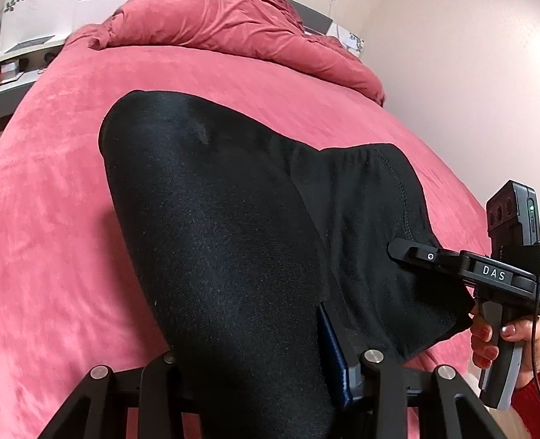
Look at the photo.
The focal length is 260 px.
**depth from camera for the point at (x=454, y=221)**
~60.9 cm

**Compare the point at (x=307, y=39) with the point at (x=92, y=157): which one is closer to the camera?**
the point at (x=92, y=157)

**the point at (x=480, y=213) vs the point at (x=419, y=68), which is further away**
the point at (x=419, y=68)

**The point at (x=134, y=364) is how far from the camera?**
~15.6 cm

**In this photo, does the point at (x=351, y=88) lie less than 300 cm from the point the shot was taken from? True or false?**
true

